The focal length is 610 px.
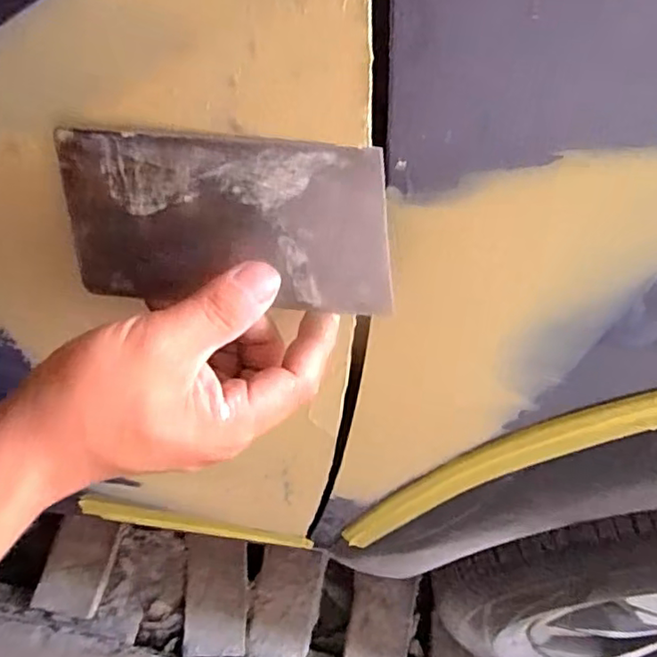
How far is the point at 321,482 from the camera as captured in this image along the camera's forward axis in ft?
1.550

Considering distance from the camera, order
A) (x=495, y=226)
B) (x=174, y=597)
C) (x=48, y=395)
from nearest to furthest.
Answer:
(x=48, y=395)
(x=495, y=226)
(x=174, y=597)

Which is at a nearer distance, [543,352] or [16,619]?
[543,352]

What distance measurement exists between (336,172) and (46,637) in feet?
3.348

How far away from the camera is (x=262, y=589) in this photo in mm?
1063

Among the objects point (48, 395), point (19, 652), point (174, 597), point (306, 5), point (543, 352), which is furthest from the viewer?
point (174, 597)

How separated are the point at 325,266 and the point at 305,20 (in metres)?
0.094

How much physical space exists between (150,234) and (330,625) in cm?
102.9

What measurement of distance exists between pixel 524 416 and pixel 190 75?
252mm

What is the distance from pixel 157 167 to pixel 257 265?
5.5 cm

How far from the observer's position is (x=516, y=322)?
295 mm

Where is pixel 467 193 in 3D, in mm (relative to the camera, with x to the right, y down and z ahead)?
(55, -53, 240)

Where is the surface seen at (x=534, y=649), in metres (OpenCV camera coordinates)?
(0.278, 0.433, 0.820)

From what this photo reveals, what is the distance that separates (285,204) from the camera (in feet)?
0.792

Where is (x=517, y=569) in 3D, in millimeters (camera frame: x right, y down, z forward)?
(184, 234, 591)

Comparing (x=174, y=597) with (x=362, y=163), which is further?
(x=174, y=597)

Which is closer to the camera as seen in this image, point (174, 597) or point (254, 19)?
point (254, 19)

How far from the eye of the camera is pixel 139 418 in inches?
8.76

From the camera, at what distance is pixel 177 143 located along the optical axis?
0.232 meters

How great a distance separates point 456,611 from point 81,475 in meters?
0.614

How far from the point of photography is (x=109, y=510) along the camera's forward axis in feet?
2.127

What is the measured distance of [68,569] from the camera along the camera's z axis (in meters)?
1.002

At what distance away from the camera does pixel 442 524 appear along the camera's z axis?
0.471 meters
